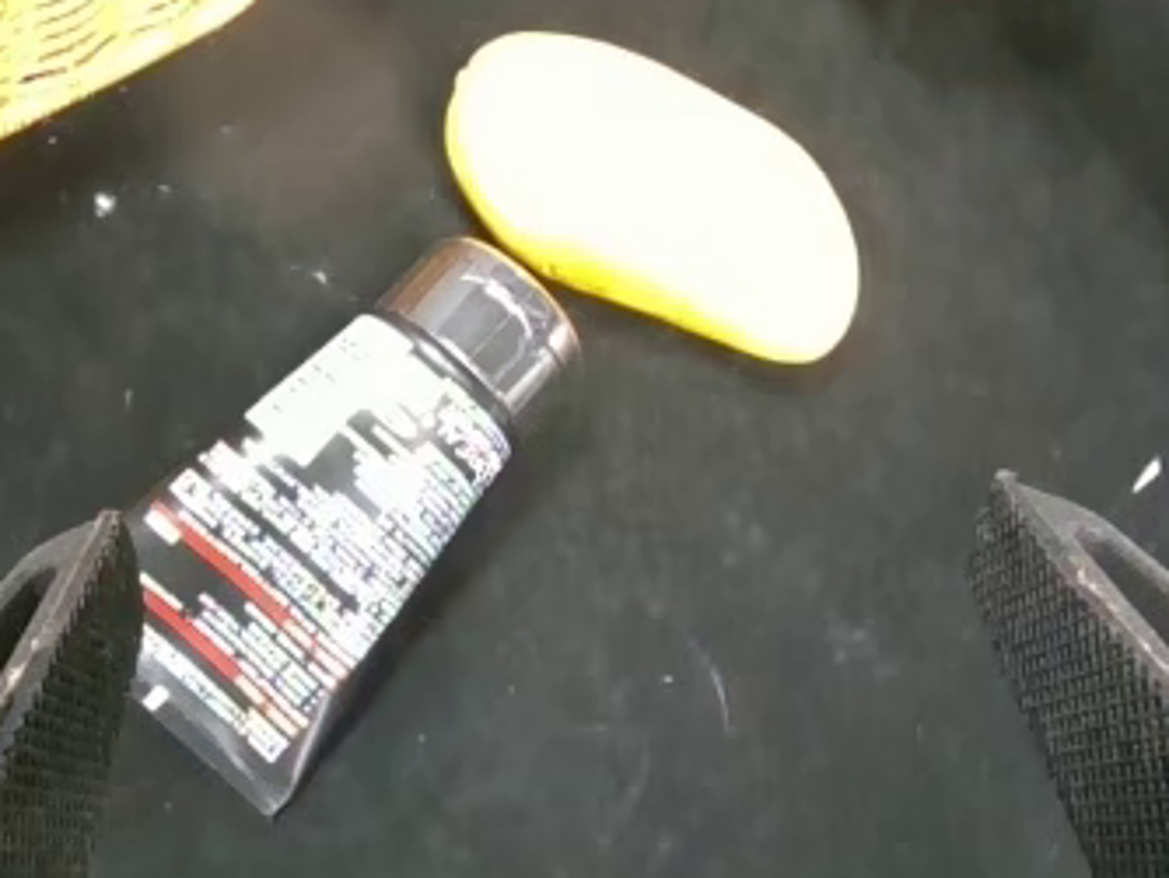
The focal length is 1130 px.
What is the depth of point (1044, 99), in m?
0.391
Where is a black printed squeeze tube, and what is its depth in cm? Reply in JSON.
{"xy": [295, 529], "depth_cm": 25.0}
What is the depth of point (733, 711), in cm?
29.0
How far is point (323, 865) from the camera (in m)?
0.252
